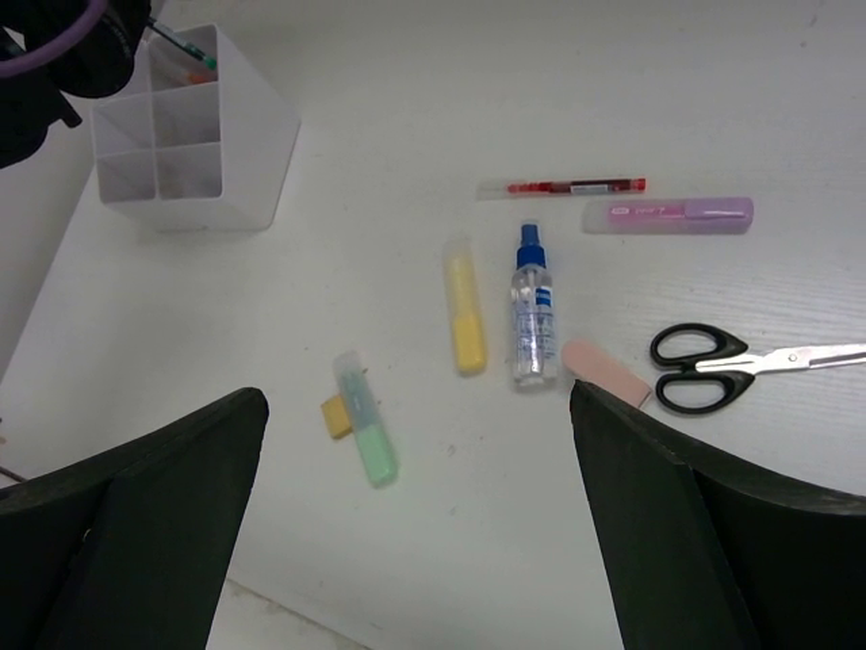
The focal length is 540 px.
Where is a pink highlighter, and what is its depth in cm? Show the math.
Location: (725, 215)
Endpoints: (668, 199), (668, 233)
Size in the image = 233 − 199 = 34 px
Real size ≈ 2.6 cm
Depth = focal length × real size / size in the image = 540 × 2.6 / 34 = 41.3 cm
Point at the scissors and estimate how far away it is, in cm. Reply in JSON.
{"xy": [725, 366], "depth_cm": 35.9}
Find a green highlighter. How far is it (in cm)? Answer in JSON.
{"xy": [374, 446], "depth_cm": 43.5}
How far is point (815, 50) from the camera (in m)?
0.40
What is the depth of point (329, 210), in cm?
54.5
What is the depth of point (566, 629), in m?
0.36
